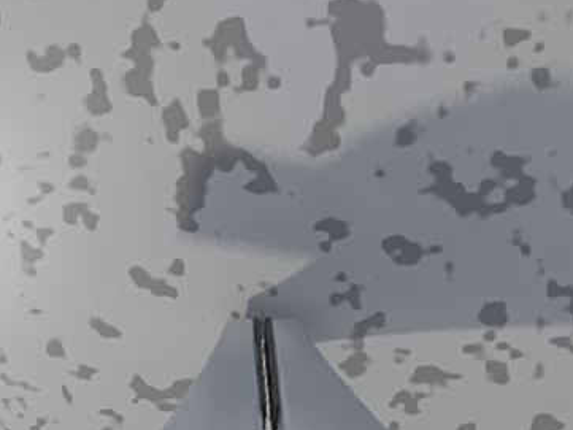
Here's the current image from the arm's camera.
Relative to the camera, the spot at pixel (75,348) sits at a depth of 14.3 centimetres.
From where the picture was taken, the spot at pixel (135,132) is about 12.1 centimetres away.
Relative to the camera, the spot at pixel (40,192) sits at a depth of 12.8 centimetres.
